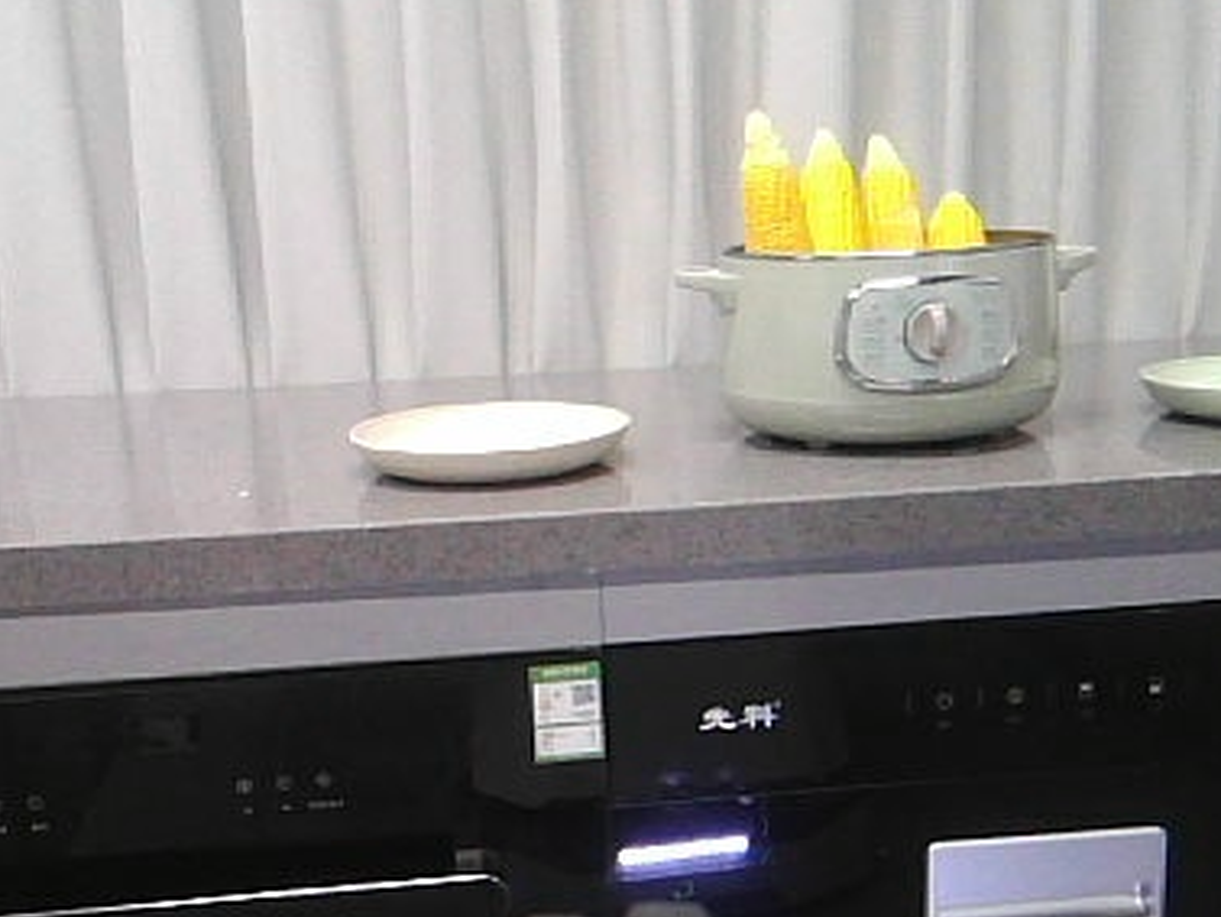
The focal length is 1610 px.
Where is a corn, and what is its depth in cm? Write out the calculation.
Position in the image: (775, 228)
Opposite edges: (769, 120), (779, 249)
Apparent size = sqrt((779 - 769)^2 + (249 - 120)^2) = 129 px
Real size ≈ 9.1 cm
Depth = focal length * real size / apparent size = 1610 * 9.1 / 129 = 113.6 cm
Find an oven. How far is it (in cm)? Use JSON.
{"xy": [1089, 886], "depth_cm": 108.5}
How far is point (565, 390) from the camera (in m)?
1.455
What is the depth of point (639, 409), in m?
1.324
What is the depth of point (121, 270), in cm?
153.7
